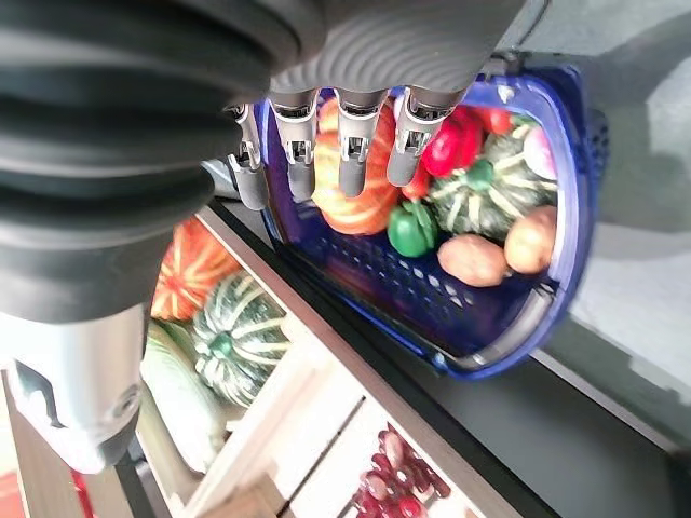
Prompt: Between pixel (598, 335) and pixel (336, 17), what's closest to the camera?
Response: Pixel (336, 17).

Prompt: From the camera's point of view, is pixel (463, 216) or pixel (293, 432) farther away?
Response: Pixel (293, 432).

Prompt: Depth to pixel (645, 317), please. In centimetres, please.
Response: 56.1 cm.

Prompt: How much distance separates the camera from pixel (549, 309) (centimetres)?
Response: 29.8 cm.

